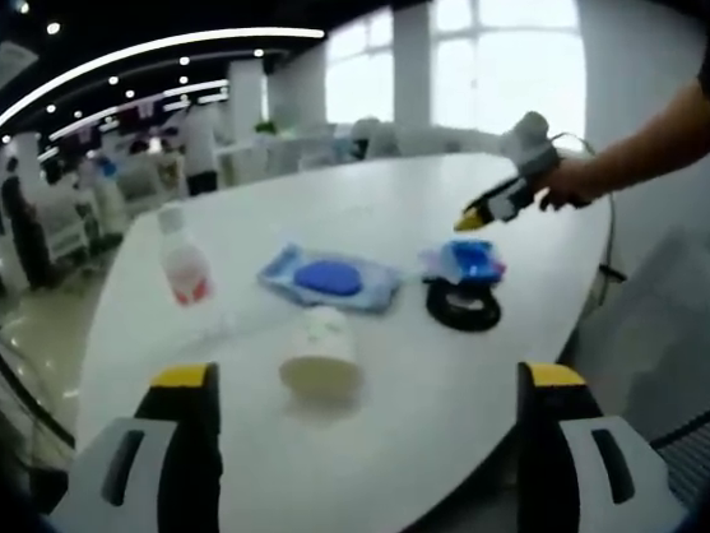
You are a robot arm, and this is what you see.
Prompt: Tell me the distance from the viewpoint to the point at [469, 310].
Response: 33.8 centimetres.

Prompt: The red label at [191, 296]: less than 60 centimetres from camera?
Response: Yes.

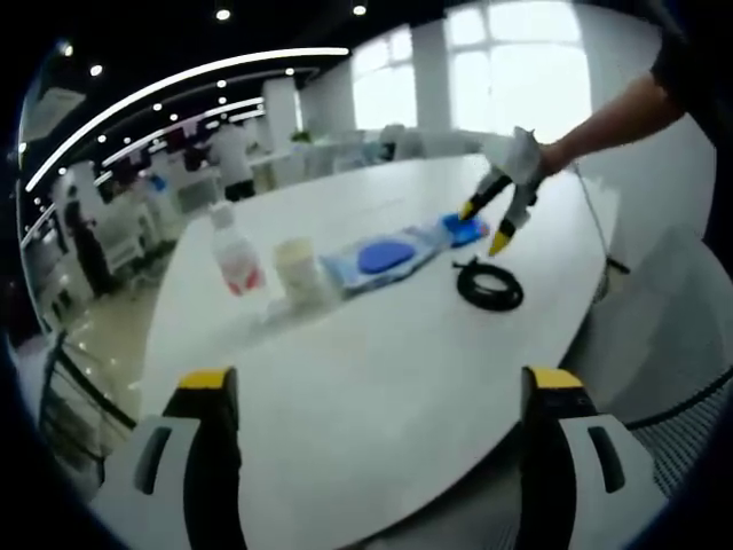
Prompt: Tell me the distance from the viewpoint to the blue-and-white flat packet at [384, 258].
Response: 43.2 centimetres.

Prompt: The pale paper cup at [299, 270]: less than 60 centimetres from camera?
Response: Yes.

